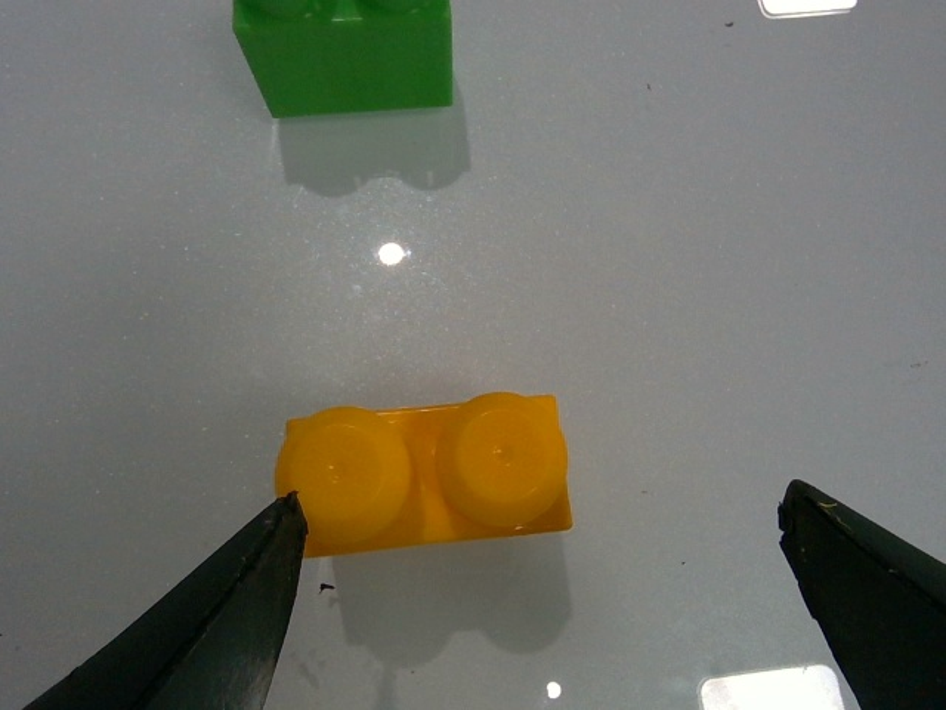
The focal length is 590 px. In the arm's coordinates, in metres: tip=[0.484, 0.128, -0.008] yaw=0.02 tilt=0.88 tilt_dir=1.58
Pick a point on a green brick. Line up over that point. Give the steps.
Green brick: at (343, 56)
Going straight down, the gripper lands at: (515, 497)
Error right in the picture: about -0.050 m
Error up in the picture: about 0.136 m
Picture right, in the arm's axes = (cos(yaw), sin(yaw)) = (cos(0.02), sin(0.02)) = (1.000, 0.020)
Picture up, in the arm's axes = (-sin(yaw), cos(yaw)) = (-0.020, 1.000)
Move = error right * picture right + error up * picture up = -0.050 * (1.000, 0.020) + 0.136 * (-0.020, 1.000) = (-0.053, 0.135) m
Goal = tip + move = (0.484, 0.128) + (-0.053, 0.135) = (0.431, 0.263) m
Distance to move = sqrt((-0.053)^2 + 0.135^2) = 0.145 m
Lined up before moving (within 0.02 m)? 0.145 >= 0.02, so no
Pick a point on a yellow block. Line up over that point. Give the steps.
Yellow block: at (426, 474)
Going straight down, the gripper lands at: (515, 497)
Error right in the picture: about -0.018 m
Error up in the picture: about 0.005 m
Picture right, in the arm's axes = (cos(yaw), sin(yaw)) = (cos(0.02), sin(0.02)) = (1.000, 0.020)
Picture up, in the arm's axes = (-sin(yaw), cos(yaw)) = (-0.020, 1.000)
Move = error right * picture right + error up * picture up = -0.018 * (1.000, 0.020) + 0.005 * (-0.020, 1.000) = (-0.018, 0.005) m
Goal = tip + move = (0.484, 0.128) + (-0.018, 0.005) = (0.466, 0.133) m
Distance to move = sqrt((-0.018)^2 + 0.005^2) = 0.019 m
Lined up before moving (within 0.02 m)? 0.019 < 0.02, so yes
